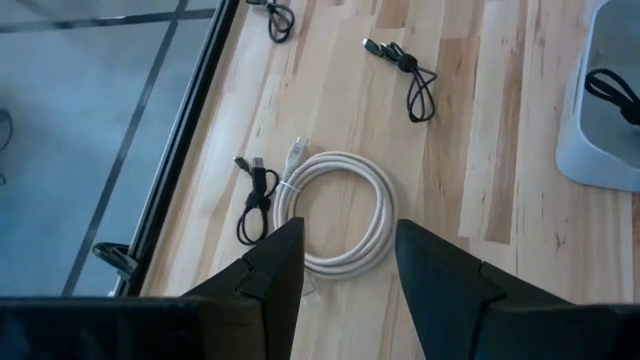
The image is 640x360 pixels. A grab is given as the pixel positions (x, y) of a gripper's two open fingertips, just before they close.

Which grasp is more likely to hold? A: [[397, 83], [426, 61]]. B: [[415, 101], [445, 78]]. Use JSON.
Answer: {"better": "A", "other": "off_balance"}

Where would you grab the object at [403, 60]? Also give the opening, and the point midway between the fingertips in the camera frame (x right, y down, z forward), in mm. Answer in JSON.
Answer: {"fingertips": [[389, 74], [418, 55]], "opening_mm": 40, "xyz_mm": [97, -141, 385]}

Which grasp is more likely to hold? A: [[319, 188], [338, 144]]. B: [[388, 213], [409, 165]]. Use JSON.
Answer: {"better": "A", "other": "finger_hits_object"}

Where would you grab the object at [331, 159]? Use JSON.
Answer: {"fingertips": [[349, 184], [372, 152]]}

